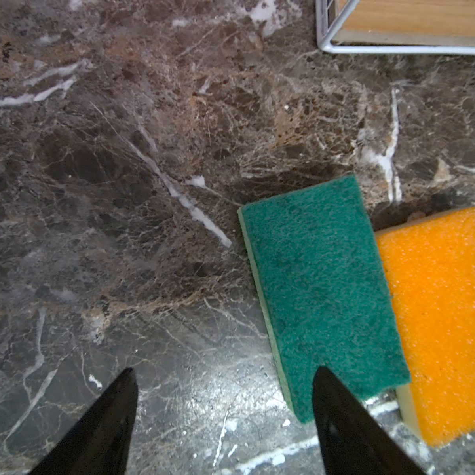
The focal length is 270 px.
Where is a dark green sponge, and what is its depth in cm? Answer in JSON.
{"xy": [308, 231], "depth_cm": 14.9}
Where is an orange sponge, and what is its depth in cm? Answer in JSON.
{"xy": [469, 388], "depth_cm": 15.4}
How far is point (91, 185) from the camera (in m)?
0.161
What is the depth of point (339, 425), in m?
0.074
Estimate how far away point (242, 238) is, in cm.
16.6
